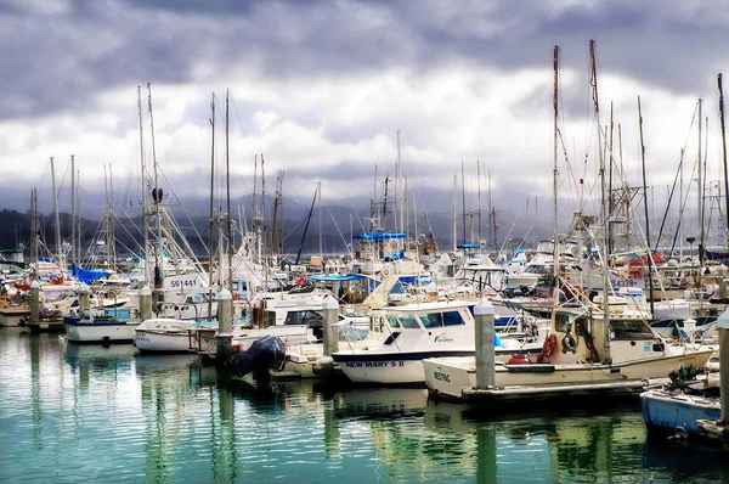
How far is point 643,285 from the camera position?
49.9 meters

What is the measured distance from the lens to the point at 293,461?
2156 cm

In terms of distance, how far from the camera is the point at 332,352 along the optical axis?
3269cm

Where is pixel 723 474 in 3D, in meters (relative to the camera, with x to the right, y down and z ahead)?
(7.73, 5.01, 18.73)

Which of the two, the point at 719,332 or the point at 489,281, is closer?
the point at 719,332

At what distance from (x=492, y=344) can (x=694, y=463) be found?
6990 millimetres

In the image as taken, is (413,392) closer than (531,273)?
Yes

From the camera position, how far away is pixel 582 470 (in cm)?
2041

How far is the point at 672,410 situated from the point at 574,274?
33067 millimetres

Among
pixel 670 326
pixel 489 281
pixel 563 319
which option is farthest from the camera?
pixel 489 281

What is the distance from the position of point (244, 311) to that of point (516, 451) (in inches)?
984

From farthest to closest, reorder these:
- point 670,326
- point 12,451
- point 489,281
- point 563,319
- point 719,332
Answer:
point 489,281, point 670,326, point 563,319, point 12,451, point 719,332

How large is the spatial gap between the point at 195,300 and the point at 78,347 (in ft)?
22.6

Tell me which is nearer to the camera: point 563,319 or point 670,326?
point 563,319

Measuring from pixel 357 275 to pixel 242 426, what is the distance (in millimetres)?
26540

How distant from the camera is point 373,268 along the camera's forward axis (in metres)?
53.4

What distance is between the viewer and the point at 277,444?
2347 centimetres

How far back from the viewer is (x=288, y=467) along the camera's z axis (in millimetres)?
21047

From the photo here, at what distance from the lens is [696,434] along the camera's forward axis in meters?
20.3

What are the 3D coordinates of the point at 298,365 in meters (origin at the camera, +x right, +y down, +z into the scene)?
(-2.48, 4.63, 32.66)

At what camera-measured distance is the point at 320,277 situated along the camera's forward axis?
176ft

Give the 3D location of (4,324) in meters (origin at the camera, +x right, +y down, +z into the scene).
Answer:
(-25.23, 5.74, 60.94)

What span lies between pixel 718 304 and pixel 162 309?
103ft
